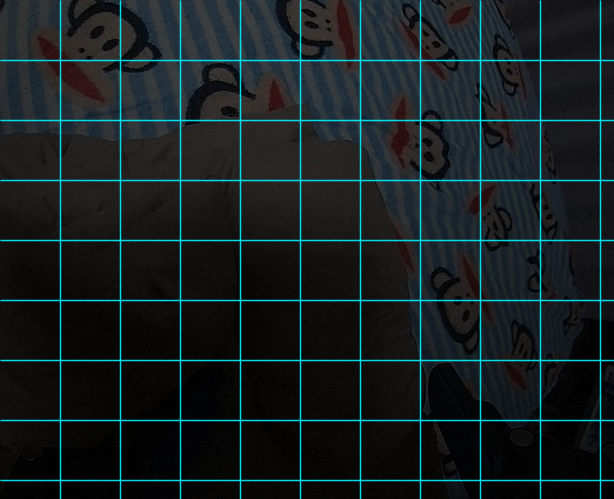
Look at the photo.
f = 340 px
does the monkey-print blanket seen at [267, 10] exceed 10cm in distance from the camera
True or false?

True

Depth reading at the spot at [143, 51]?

16.1cm

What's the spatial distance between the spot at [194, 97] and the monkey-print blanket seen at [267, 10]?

9.2cm

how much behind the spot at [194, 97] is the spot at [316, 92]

3.8cm

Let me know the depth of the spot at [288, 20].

20.6cm

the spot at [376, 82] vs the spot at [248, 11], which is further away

The spot at [376, 82]

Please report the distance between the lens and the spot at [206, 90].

18.1cm

